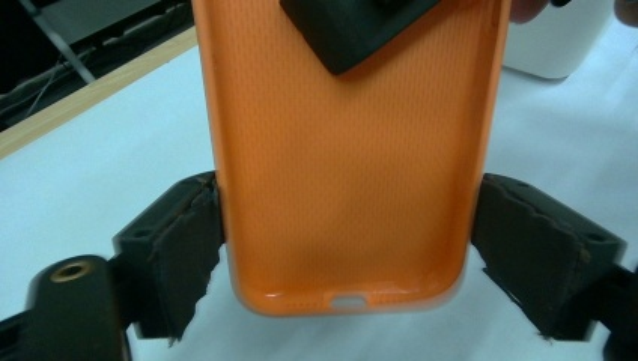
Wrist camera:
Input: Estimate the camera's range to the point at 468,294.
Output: about 179 millimetres
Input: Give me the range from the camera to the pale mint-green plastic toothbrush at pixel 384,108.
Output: no pale mint-green plastic toothbrush visible
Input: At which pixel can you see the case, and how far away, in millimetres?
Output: 349,173, 93 millimetres
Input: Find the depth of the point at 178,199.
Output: about 76 millimetres
